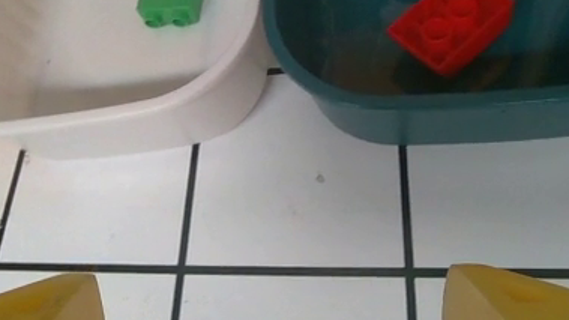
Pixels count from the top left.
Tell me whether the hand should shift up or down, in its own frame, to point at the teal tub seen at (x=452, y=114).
For pointing at the teal tub seen at (x=452, y=114), the required vertical shift in the end effector's frame is down.
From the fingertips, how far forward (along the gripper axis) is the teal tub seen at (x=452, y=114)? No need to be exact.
12 centimetres in the pointing direction.
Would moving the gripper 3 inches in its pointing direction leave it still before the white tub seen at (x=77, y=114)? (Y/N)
Y
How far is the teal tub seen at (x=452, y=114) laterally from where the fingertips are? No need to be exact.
From here, 7 centimetres to the right.
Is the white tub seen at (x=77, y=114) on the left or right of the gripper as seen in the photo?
Looks like left.
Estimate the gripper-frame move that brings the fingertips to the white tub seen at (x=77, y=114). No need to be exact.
Move the gripper 8 centimetres to the left, 5 centimetres down and 14 centimetres forward.
